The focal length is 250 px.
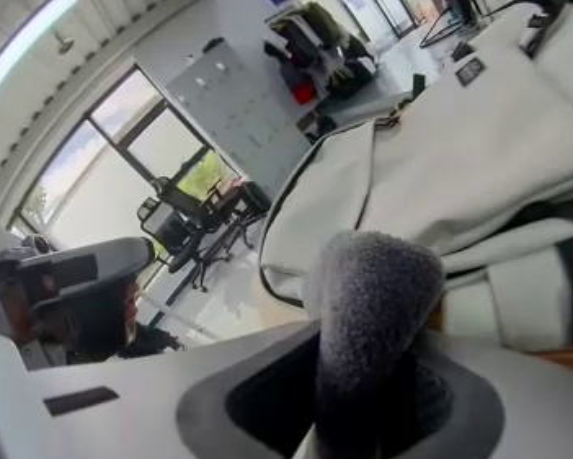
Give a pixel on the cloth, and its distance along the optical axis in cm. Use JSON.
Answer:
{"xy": [366, 332], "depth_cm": 6.4}

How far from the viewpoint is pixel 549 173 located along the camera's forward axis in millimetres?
65

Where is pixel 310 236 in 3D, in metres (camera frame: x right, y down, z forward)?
(0.023, 0.007, 0.238)

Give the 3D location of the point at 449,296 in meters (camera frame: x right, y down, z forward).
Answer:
(0.081, 0.037, 0.107)

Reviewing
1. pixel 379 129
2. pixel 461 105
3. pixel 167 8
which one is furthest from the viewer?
pixel 167 8

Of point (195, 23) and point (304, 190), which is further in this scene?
point (195, 23)

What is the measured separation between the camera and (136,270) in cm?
19.6

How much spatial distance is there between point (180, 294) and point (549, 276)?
369.3 centimetres

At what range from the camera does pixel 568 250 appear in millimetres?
58

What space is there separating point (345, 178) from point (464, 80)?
0.527 ft

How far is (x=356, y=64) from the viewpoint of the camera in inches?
110.68

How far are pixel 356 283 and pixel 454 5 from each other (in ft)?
13.821

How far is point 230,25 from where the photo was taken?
2.684 meters

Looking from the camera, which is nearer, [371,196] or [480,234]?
[480,234]

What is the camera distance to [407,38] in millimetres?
3265

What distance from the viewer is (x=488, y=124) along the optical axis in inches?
4.65

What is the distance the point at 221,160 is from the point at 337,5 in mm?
3359

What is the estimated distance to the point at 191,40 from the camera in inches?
103.47
